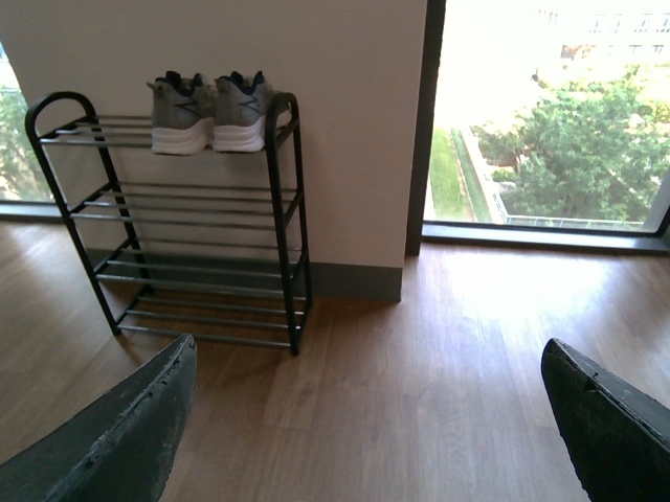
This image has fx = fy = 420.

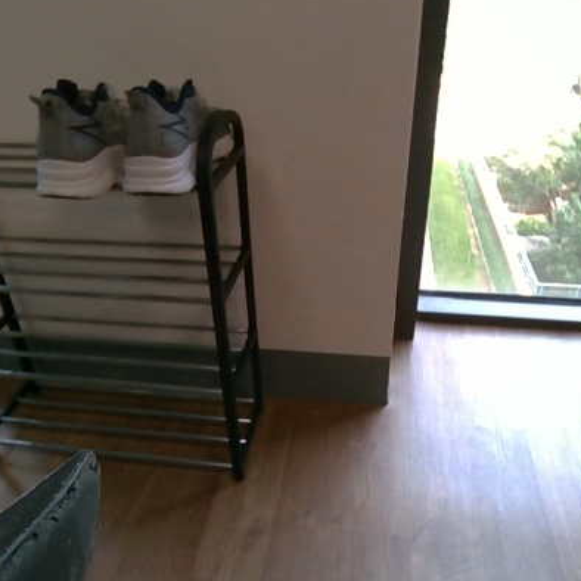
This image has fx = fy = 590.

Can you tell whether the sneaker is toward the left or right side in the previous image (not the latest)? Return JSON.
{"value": "left"}

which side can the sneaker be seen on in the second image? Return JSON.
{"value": "left"}

